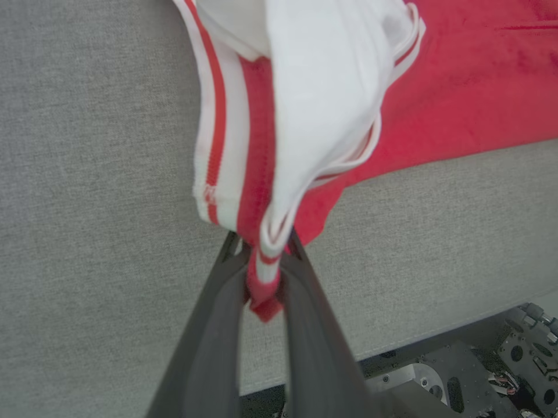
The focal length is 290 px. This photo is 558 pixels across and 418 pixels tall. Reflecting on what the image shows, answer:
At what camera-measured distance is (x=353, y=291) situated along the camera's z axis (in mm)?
184

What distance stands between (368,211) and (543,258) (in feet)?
0.519

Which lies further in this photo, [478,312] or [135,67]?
[478,312]

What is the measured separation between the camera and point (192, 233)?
0.154 meters

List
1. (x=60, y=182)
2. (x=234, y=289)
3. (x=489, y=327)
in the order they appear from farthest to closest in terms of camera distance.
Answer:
(x=489, y=327)
(x=60, y=182)
(x=234, y=289)

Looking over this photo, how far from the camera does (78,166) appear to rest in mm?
137

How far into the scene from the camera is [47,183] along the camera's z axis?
5.25 inches

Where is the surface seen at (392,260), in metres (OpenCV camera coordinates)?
(0.071, 0.032, 0.188)

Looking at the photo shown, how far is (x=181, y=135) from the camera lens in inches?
5.86

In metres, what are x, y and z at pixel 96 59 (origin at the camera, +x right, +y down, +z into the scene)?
(-0.097, -0.080, 0.137)

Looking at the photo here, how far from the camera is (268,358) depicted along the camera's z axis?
17.4 centimetres

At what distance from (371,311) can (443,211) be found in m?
0.081

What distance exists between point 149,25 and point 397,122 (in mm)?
154

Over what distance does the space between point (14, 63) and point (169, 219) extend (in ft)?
0.378

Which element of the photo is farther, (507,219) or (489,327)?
(489,327)

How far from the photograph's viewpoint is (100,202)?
14.0cm

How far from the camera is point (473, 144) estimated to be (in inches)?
7.58

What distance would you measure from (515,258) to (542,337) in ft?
1.204

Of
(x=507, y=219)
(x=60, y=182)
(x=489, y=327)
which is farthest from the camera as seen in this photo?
(x=489, y=327)

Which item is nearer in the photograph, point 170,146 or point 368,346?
point 170,146

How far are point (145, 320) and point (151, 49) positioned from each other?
14.9cm

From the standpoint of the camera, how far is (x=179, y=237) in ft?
0.501

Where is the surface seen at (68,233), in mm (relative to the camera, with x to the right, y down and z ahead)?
(-110, 13, 137)
